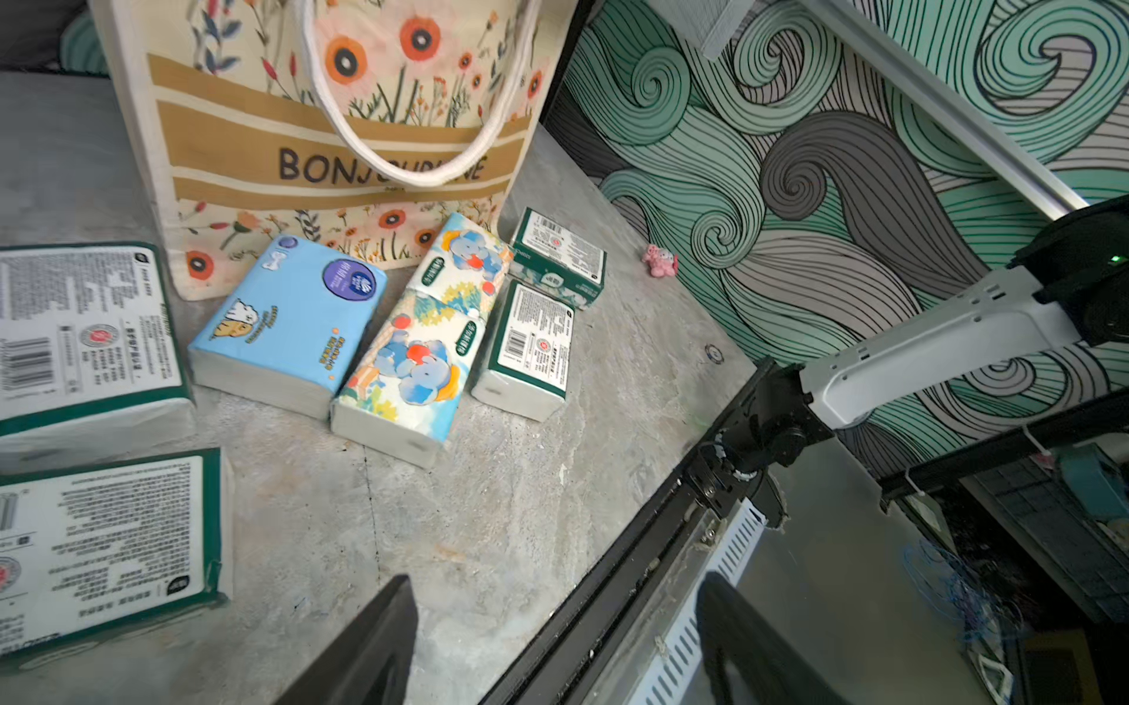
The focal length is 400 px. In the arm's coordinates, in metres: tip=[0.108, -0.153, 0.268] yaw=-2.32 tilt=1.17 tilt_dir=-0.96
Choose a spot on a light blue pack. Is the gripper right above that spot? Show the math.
Light blue pack: pixel (291, 321)
Where the gripper would land: (394, 651)
Error right in the image ≈ -0.136 m
Error up in the image ≈ 0.204 m
Image right, in the arm's axes = (cos(yaw), sin(yaw)) = (cos(-2.32), sin(-2.32)) = (-0.681, -0.732)
Image up, in the arm's axes = (-sin(yaw), cos(yaw)) = (0.732, -0.681)
Move = error right × image right + error up × image up = -0.136 × (-0.681, -0.732) + 0.204 × (0.732, -0.681) = (0.242, -0.039) m
Target = tip + move = (0.108, -0.153) + (0.242, -0.039) = (0.350, -0.192) m
Length of the move = √(0.242² + (-0.039)²) = 0.245 m
Lined up (within 0.02 m)? 0.245 ≥ 0.02, so no
